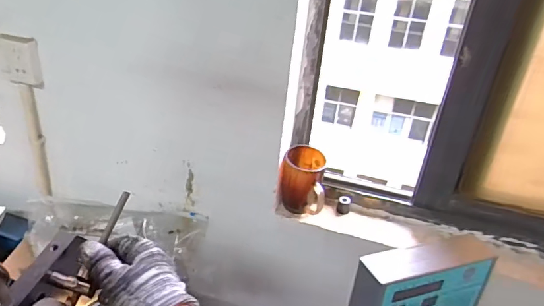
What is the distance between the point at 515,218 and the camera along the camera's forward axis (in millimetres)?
829

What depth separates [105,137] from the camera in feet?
3.086

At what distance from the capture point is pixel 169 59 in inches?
35.76

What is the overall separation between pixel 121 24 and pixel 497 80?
27.67 inches

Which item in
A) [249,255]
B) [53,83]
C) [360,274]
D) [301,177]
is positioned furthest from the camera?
[249,255]

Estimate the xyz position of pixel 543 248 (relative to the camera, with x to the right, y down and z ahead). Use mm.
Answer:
(481, 169, 826)

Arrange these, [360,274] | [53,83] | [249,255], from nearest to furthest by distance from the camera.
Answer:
[360,274] → [53,83] → [249,255]

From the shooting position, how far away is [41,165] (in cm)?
96.5

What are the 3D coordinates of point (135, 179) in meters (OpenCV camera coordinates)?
(-0.295, 0.058, 0.940)

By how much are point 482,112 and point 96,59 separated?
2.431 feet

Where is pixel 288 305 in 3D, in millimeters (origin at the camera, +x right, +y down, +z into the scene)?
(34, 332, 984)

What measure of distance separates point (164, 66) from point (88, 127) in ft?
0.708

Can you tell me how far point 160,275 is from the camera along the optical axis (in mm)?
383

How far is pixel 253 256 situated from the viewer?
39.87 inches

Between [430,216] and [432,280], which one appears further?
[430,216]

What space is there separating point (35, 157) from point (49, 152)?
0.122 feet

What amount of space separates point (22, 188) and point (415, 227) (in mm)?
868

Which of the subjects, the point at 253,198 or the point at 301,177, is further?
the point at 253,198

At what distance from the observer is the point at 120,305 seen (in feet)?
1.192

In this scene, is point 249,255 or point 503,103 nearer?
point 503,103

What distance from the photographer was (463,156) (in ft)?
2.617

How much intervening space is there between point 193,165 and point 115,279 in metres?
0.593

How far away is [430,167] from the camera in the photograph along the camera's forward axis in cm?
82.5
